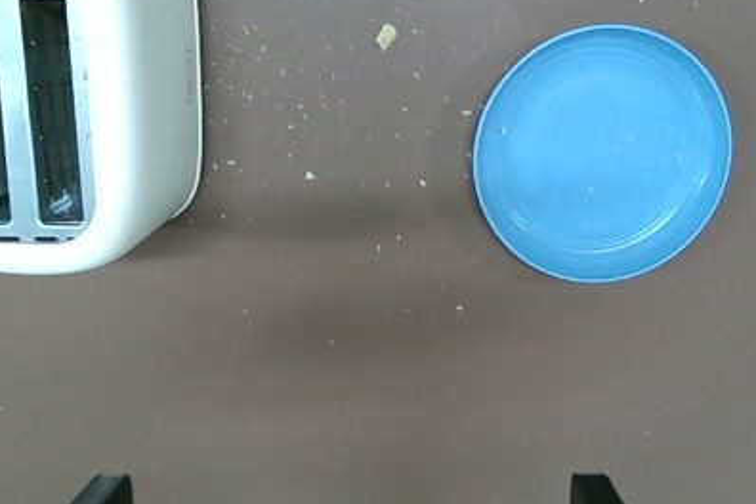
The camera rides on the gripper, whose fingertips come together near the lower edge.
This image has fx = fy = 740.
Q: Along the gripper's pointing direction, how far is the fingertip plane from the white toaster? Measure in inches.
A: 10.5 inches
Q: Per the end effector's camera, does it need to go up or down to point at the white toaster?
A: Up
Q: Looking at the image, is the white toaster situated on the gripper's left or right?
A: Left
